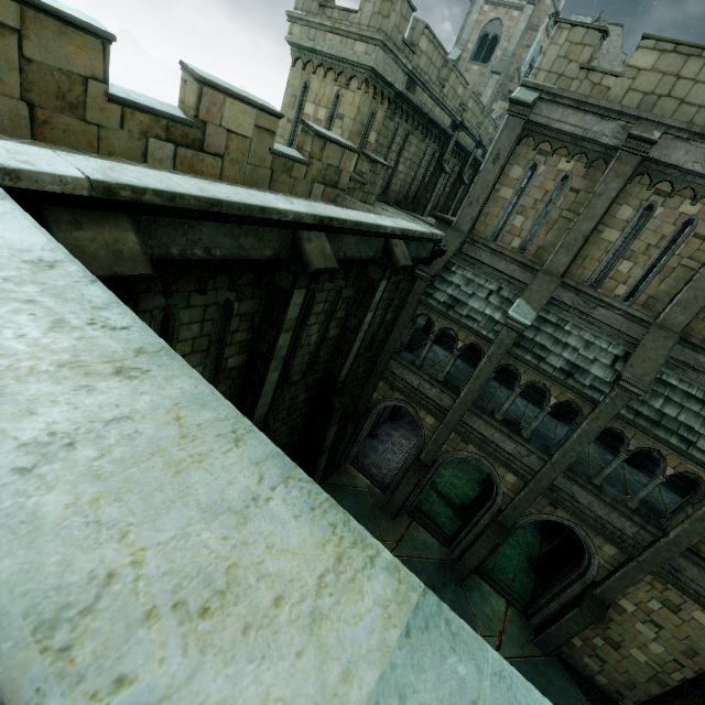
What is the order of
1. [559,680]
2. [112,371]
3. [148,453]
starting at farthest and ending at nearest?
[559,680], [112,371], [148,453]

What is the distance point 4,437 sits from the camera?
100 cm

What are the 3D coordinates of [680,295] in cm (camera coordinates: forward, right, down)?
(919, 854, -148)

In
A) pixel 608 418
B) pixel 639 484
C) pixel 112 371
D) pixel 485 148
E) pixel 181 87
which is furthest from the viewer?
pixel 485 148

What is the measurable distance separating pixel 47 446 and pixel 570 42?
13601mm

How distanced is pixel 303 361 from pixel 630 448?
9333mm

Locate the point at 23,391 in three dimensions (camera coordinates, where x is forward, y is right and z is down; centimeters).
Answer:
(114, -106, 13)

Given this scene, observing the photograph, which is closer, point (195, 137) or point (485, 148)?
point (195, 137)

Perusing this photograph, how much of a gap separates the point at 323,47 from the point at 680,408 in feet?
50.7

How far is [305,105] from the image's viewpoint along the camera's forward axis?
13141 mm

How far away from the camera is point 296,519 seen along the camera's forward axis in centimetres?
111

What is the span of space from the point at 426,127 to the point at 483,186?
6.86 metres

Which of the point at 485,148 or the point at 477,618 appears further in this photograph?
the point at 485,148

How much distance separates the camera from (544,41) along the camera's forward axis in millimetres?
29031

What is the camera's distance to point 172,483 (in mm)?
1064

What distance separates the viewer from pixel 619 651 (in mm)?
10867

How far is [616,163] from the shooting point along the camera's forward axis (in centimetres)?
931

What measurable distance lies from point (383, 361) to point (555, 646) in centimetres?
1089

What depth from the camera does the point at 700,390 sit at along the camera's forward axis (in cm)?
930

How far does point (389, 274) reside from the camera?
898 centimetres

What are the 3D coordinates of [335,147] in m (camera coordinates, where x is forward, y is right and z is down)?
(10.62, -0.51, -6.19)

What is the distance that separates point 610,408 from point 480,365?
3.53m

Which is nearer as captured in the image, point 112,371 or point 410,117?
point 112,371
